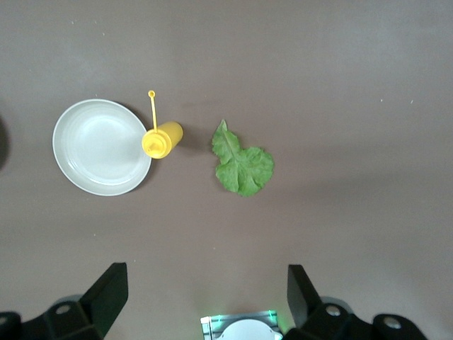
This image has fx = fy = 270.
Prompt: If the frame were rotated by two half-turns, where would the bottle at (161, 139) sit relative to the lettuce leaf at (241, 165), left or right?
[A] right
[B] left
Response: [B]

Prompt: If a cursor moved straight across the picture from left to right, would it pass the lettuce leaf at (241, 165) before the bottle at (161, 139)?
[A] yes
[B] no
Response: [B]

